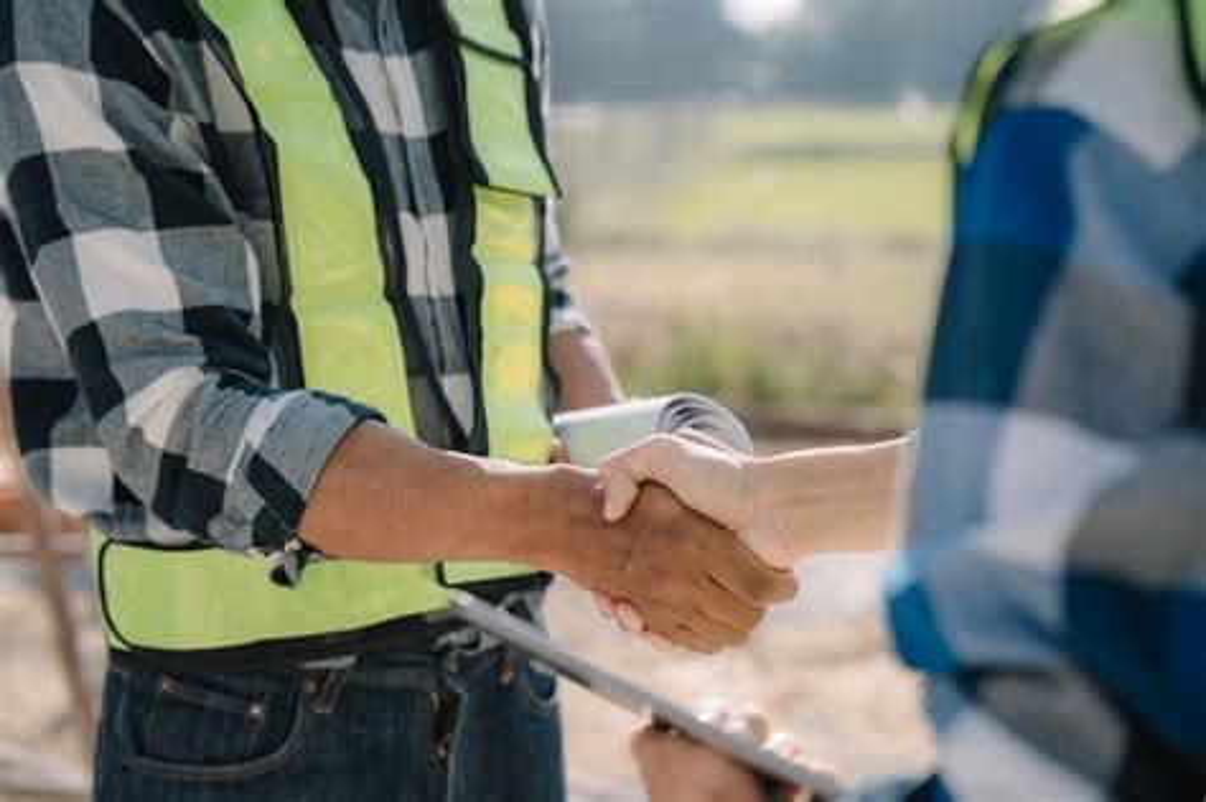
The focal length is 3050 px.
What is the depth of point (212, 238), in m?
2.054
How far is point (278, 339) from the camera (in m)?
2.127
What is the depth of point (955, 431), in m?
1.508
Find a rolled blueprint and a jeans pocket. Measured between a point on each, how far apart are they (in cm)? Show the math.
Rolled blueprint: at (647, 423), depth ≈ 223.0 cm
Jeans pocket: at (212, 726), depth ≈ 215.8 cm
Offset across the image ≈ 37.5 cm
Depth offset = 223.0 − 215.8 = 7.2 cm
Straight-line distance = √(offset across the image² + depth offset²) = √(37.5² + 7.2²) = 38.2 cm
